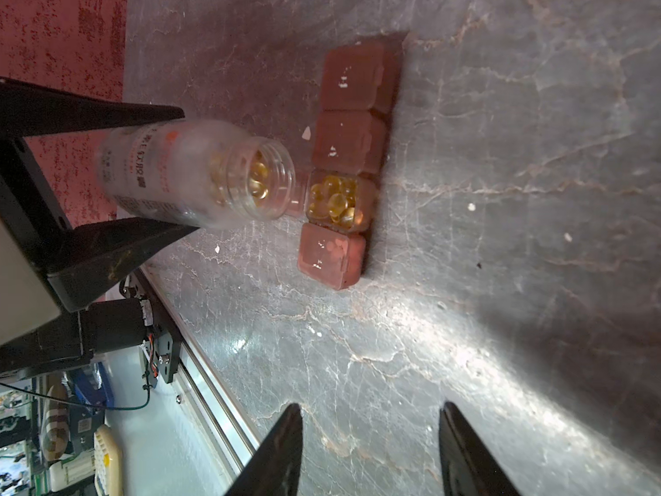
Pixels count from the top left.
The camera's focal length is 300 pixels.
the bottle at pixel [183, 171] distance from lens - 13 centimeters
